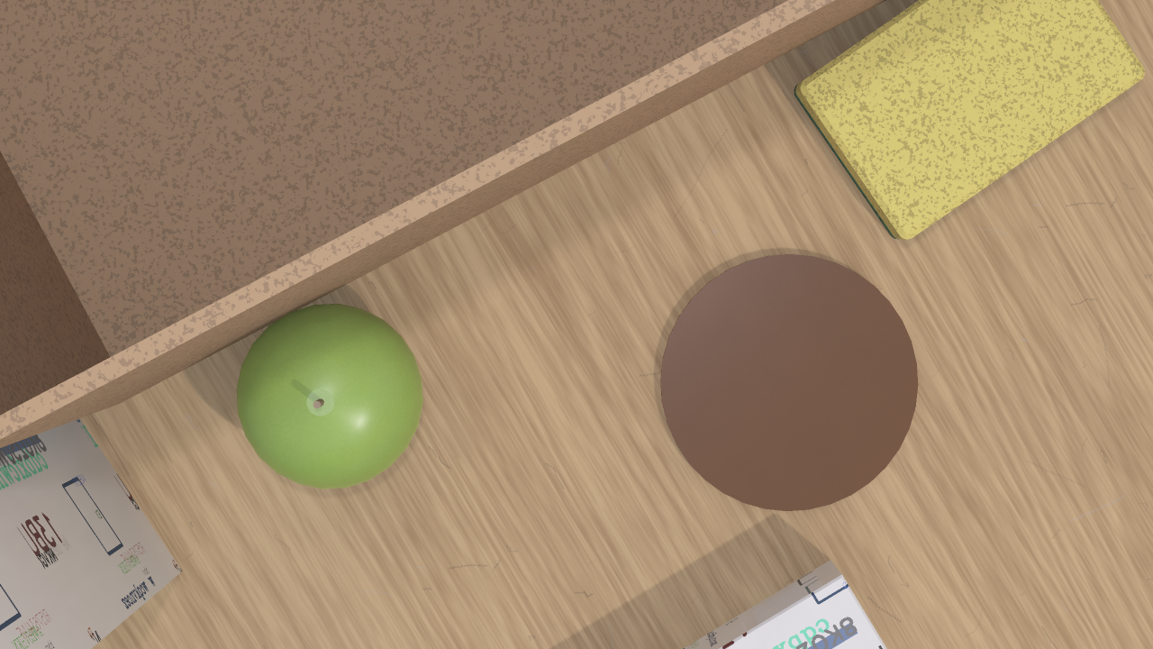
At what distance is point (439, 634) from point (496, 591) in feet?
0.08

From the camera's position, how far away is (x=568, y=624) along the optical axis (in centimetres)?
80.1

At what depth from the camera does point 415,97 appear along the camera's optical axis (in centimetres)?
79.0

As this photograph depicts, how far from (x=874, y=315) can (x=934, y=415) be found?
0.04 metres

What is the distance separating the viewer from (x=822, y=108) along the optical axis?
0.77 m

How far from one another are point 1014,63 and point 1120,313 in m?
0.10

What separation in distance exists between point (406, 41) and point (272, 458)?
155 millimetres

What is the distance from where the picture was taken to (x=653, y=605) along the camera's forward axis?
80.1cm

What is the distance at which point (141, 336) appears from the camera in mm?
794

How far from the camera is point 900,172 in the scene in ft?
2.52

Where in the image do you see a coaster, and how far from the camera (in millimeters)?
(789, 382), 793 millimeters

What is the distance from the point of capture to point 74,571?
68.1cm

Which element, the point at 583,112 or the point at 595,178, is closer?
the point at 583,112

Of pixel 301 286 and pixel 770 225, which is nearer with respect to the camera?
pixel 301 286

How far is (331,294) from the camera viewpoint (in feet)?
2.61

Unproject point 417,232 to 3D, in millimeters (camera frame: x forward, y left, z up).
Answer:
(657, 47, 27)

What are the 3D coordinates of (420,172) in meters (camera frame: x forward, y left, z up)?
(0.791, 0.055, 0.054)
